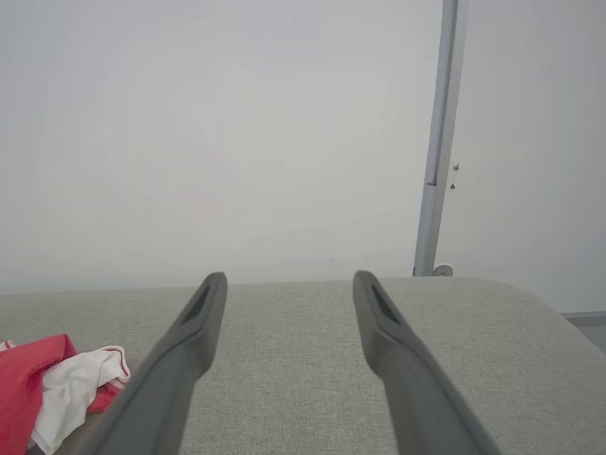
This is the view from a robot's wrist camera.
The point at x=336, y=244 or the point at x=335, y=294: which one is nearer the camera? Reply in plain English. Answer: The point at x=336, y=244 and the point at x=335, y=294 differ in depth, and the closer of them is the point at x=335, y=294.
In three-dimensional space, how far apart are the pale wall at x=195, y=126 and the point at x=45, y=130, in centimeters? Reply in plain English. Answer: The distance of the pale wall at x=195, y=126 from the point at x=45, y=130 is about 26.7 cm.
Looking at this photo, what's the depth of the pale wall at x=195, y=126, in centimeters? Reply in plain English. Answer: The camera is separated from the pale wall at x=195, y=126 by 53.8 cm.
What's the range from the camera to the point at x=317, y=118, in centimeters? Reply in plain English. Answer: From the viewpoint of this photo, the point at x=317, y=118 is 55.0 cm away.
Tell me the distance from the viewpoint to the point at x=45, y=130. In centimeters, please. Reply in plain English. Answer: The point at x=45, y=130 lies at roughly 51.7 cm from the camera.
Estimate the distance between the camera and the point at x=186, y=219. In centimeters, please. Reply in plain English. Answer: The estimated depth of the point at x=186, y=219 from the camera is 59.8 cm.
